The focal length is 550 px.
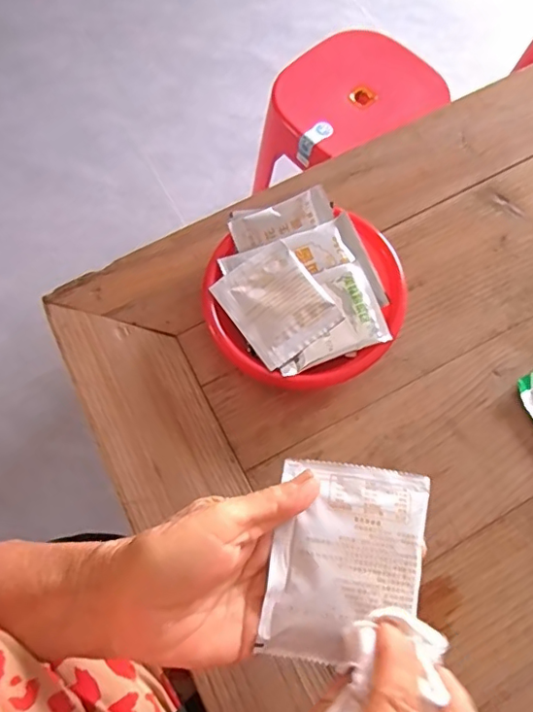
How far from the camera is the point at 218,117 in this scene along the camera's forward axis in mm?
1496

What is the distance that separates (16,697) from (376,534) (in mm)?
177

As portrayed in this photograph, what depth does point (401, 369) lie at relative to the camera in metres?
0.399

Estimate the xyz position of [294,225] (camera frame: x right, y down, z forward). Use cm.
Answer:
(2.1, -9.8, 41.2)

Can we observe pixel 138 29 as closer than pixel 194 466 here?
No

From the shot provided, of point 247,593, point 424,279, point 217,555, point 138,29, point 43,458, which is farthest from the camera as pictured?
point 138,29

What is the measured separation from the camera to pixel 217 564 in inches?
10.05

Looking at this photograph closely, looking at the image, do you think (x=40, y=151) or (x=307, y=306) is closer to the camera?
(x=307, y=306)

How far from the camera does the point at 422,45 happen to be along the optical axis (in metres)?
1.586

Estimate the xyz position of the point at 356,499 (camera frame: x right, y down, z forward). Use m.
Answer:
(0.047, 0.075, 0.293)

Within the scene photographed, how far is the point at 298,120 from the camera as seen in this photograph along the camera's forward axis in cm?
100.0

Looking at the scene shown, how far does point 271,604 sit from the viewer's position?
27.8 centimetres

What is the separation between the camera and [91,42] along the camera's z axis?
5.418ft

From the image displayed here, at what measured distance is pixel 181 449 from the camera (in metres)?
0.388

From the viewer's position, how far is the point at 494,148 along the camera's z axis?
1.488 ft

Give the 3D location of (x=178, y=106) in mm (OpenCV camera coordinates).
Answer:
(-244, -691, 1514)

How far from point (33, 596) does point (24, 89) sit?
5.648 ft

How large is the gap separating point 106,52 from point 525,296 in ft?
5.248

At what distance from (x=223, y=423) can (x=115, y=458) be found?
0.079m

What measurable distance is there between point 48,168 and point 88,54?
427 millimetres

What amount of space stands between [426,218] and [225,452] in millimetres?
243

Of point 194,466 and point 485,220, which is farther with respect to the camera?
point 485,220

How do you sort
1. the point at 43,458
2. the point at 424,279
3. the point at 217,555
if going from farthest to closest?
the point at 43,458, the point at 424,279, the point at 217,555
